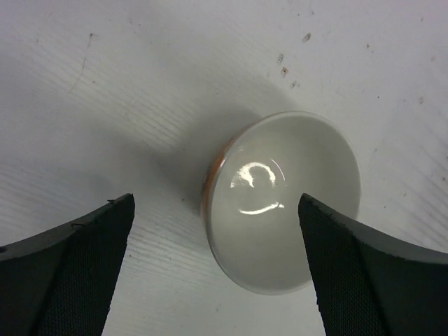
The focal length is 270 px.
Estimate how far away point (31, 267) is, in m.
0.073
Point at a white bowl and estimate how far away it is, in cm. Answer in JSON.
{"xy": [291, 154], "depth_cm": 22.9}
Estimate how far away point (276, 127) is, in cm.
18.8
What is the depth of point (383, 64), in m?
0.267
